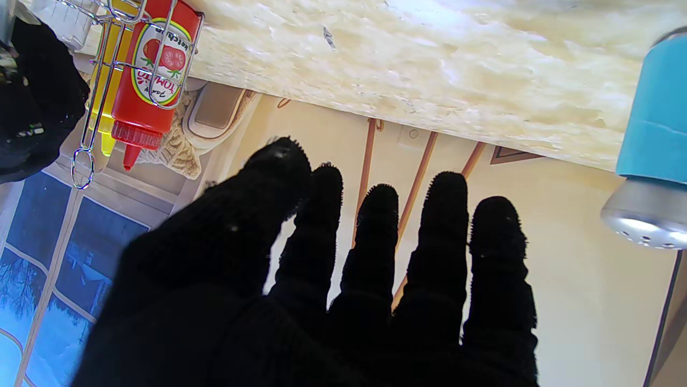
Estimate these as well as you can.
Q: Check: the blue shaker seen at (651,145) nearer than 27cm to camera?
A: yes
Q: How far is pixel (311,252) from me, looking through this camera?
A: about 11.3cm
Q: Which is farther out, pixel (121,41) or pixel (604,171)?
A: pixel (604,171)
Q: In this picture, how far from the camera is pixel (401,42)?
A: about 21.1cm
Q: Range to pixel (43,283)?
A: about 68.3cm
